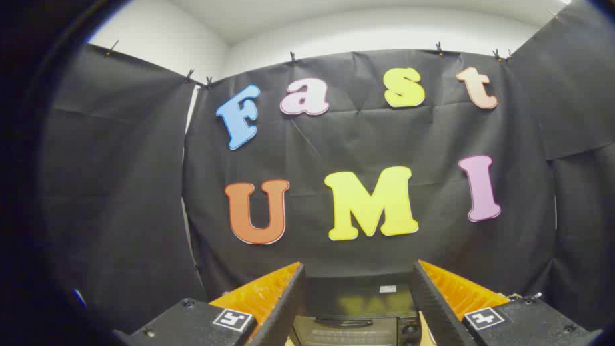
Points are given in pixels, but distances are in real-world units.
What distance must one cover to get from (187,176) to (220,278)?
604mm

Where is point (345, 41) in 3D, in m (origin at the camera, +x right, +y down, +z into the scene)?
(0.205, -1.154, 1.321)

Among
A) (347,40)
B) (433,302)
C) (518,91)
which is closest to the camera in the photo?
(433,302)

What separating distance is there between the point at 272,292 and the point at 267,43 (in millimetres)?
2176

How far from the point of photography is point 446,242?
641mm

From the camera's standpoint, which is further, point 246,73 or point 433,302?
point 246,73

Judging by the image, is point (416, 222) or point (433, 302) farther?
point (416, 222)

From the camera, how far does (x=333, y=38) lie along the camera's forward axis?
1378mm

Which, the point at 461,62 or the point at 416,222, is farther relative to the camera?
the point at 461,62

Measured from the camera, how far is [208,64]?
1592 millimetres

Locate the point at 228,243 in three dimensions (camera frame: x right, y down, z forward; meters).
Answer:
(-0.380, 0.353, 0.887)

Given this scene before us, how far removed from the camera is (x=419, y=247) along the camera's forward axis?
0.671 m

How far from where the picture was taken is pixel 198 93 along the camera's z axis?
3.820 ft

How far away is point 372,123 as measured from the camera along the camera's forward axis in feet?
2.803

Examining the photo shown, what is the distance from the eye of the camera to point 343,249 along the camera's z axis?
0.760 m

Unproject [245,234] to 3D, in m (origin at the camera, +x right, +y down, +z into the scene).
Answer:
(-0.281, 0.294, 0.876)

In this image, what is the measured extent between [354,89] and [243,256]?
3.251ft

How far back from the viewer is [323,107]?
0.923 m

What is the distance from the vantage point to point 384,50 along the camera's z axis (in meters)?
0.933

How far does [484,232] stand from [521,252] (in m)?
0.261

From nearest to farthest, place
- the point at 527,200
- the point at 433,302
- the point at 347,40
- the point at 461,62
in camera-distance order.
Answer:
the point at 433,302 < the point at 527,200 < the point at 461,62 < the point at 347,40

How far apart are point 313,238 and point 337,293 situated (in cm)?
26.5

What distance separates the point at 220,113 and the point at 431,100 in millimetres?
1074
